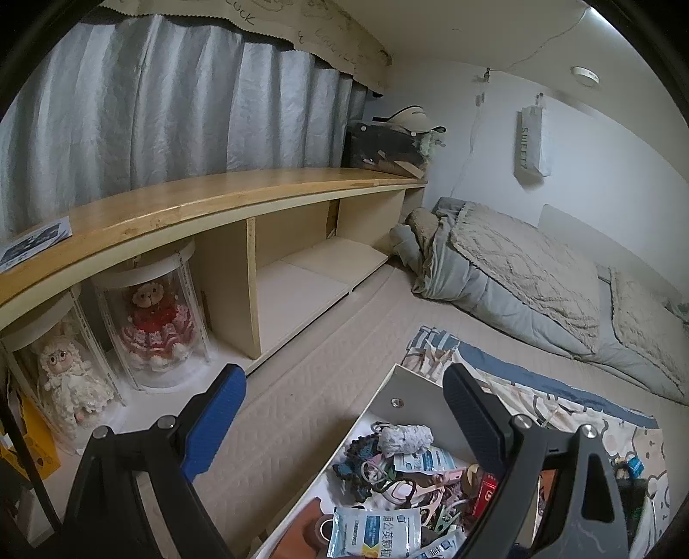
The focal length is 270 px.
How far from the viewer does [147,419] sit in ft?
0.924

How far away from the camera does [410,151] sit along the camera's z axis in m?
0.888

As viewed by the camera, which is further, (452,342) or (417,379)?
(452,342)

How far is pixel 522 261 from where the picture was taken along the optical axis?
722 mm

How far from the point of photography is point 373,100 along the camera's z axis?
1040 millimetres

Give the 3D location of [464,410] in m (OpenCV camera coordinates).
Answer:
(0.046, 0.043, 0.085)

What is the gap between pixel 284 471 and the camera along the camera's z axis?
296 millimetres

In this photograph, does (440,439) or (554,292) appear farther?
(554,292)

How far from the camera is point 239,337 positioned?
425 millimetres

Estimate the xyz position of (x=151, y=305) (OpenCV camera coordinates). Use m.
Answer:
(-0.301, 0.018, 0.340)

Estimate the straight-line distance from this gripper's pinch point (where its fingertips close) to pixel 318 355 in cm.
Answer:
39.2

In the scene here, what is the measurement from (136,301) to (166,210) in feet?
0.701

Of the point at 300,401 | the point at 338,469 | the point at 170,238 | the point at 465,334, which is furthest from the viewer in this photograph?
the point at 465,334

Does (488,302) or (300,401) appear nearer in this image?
(300,401)

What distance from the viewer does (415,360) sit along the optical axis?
0.526 m

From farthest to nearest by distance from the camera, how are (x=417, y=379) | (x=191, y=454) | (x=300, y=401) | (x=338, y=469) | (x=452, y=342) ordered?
(x=452, y=342) > (x=300, y=401) > (x=417, y=379) > (x=338, y=469) > (x=191, y=454)

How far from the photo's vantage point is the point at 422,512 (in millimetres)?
239

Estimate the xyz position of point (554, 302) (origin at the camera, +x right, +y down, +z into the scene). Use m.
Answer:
(0.700, 0.025, 0.666)

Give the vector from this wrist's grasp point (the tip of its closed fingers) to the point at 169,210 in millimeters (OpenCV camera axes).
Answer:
(-163, -115, 74)

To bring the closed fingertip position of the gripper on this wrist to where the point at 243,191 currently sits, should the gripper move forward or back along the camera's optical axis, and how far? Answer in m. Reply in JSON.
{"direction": "forward", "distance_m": 0.149}

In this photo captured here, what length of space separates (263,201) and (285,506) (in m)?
0.395

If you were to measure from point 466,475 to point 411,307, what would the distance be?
496 mm

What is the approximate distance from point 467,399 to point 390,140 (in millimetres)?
1043

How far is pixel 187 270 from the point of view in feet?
1.013

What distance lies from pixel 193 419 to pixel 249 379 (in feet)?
1.289

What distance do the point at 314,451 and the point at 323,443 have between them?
1.9 cm

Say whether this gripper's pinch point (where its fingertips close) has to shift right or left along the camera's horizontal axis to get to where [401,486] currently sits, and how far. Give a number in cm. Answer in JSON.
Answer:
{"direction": "right", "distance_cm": 7.4}
